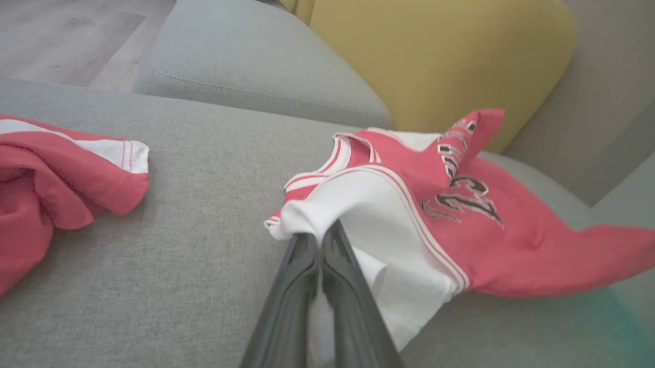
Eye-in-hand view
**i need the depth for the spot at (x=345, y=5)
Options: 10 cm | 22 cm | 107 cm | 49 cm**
107 cm

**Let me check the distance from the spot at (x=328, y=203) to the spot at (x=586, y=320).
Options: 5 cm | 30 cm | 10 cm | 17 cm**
30 cm

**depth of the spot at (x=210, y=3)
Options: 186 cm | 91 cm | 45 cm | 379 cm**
91 cm

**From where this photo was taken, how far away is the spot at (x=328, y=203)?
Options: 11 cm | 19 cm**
11 cm

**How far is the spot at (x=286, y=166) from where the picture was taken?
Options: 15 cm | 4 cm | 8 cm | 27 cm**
27 cm

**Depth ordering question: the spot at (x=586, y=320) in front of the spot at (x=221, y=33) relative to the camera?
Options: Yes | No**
Yes

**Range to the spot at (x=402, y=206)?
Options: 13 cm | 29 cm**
13 cm

